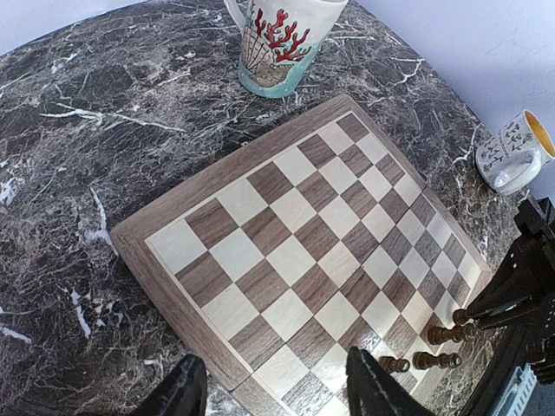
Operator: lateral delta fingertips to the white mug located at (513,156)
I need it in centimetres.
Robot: right: 34.6
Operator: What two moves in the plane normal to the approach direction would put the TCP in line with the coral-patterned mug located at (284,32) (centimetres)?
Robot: right: 0.9 / up: 13.7
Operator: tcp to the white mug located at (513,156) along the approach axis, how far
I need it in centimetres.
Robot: 26.5
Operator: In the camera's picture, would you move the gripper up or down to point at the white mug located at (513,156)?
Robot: up
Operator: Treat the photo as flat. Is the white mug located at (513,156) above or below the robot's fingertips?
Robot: above
